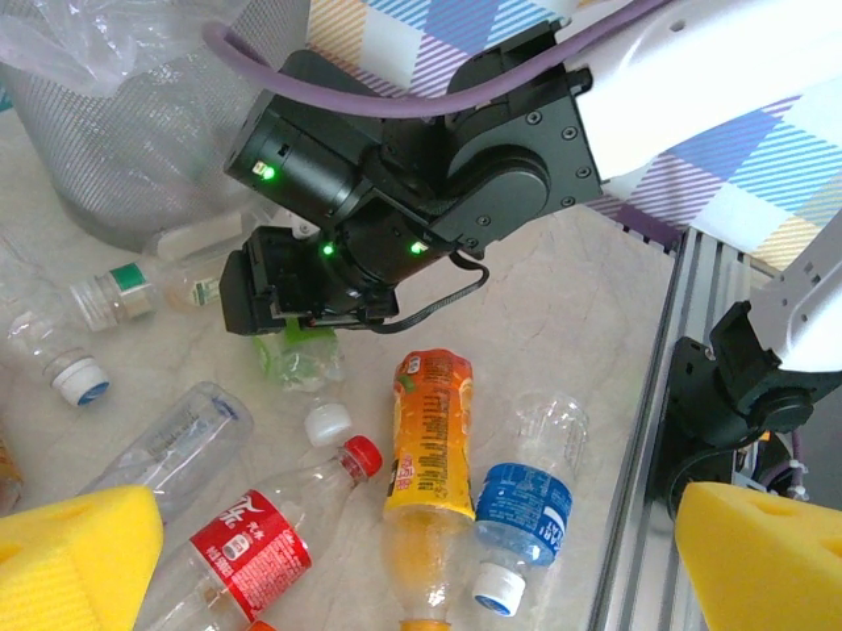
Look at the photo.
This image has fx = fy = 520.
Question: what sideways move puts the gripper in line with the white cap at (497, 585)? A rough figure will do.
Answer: right 54 mm

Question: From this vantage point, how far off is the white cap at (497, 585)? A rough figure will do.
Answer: 329 mm

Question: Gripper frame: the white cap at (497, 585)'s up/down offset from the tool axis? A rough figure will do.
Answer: down 227 mm

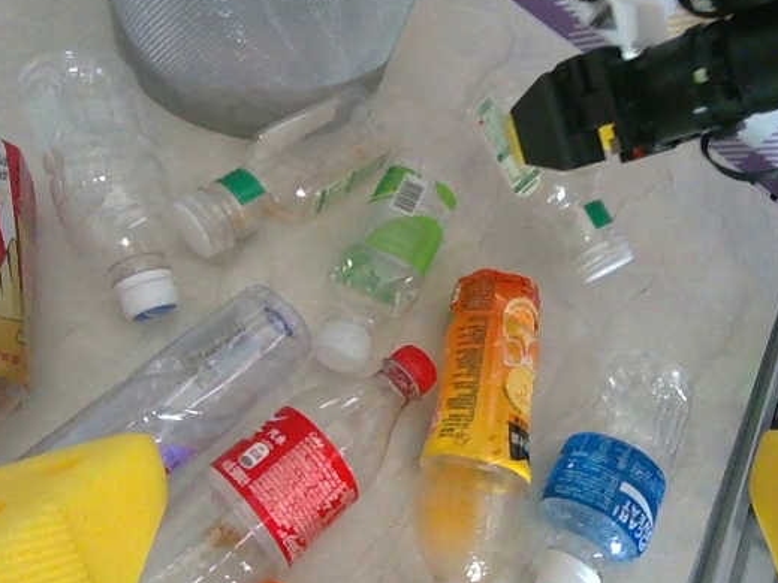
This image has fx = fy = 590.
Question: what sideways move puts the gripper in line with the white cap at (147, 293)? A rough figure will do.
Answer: left 172 mm

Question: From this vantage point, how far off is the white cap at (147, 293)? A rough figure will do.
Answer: 329 mm

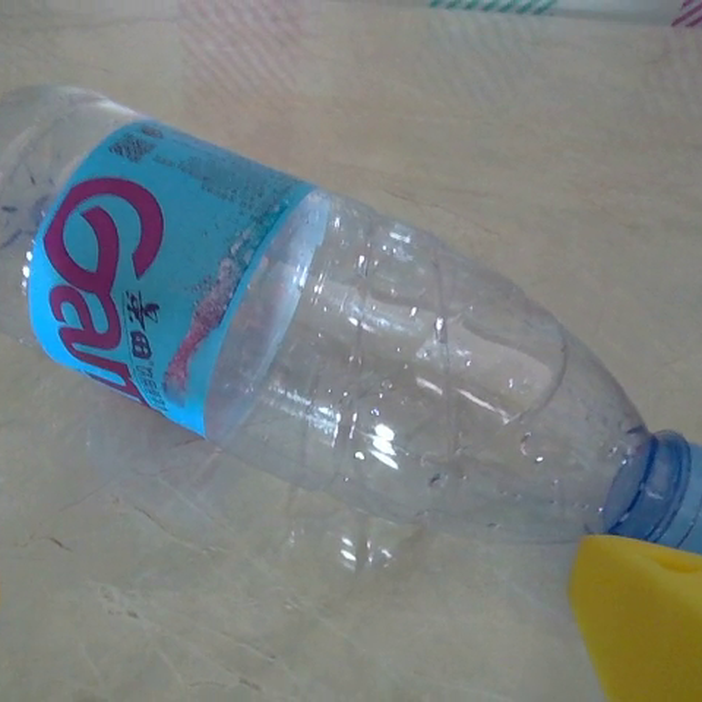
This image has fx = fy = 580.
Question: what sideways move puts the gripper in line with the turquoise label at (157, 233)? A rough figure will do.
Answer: left 25 mm

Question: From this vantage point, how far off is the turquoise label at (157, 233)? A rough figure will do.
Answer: 119 mm

